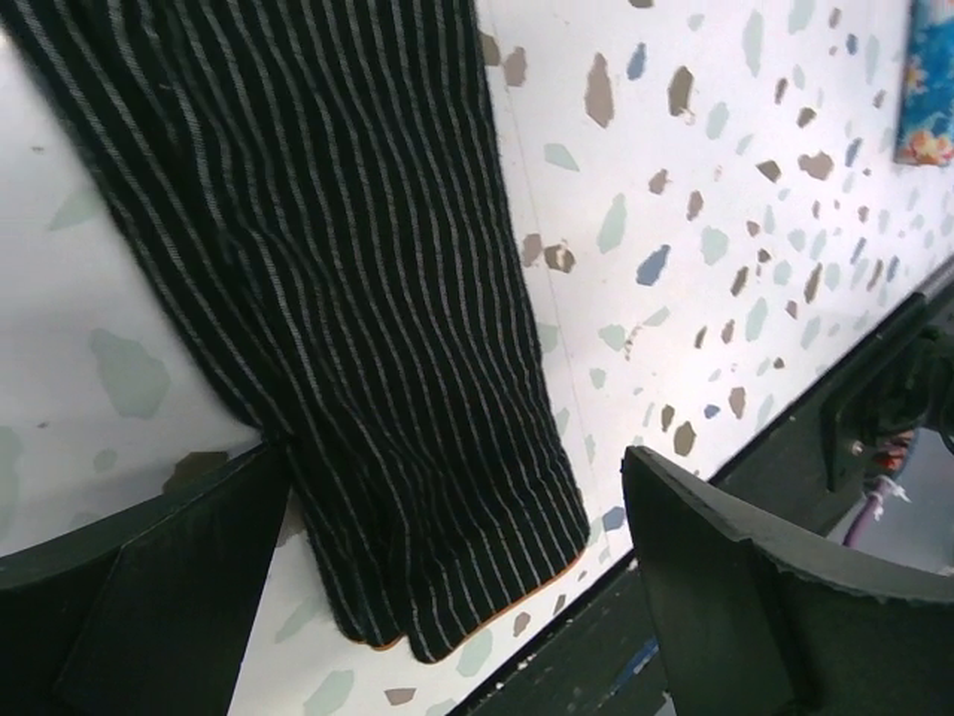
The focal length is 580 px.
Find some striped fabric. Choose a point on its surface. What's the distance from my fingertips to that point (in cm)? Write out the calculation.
Where the fingertips would meet: at (454, 459), depth ≈ 14.8 cm
Striped fabric: at (289, 155), depth ≈ 12.5 cm
Ahead = object depth - fingertip depth = 12.5 - 14.8 = -2.3 cm
Right of the fingertips ≈ -3.4 cm
Down from the fingertips ≈ -6.9 cm
Straight-line distance = √(ahead² + right² + down²) = √((-2.3)² + (-3.4)² + (-6.9)²) = 8.0 cm
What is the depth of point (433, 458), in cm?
16.2
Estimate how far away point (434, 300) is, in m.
0.153
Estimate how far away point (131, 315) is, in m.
0.123
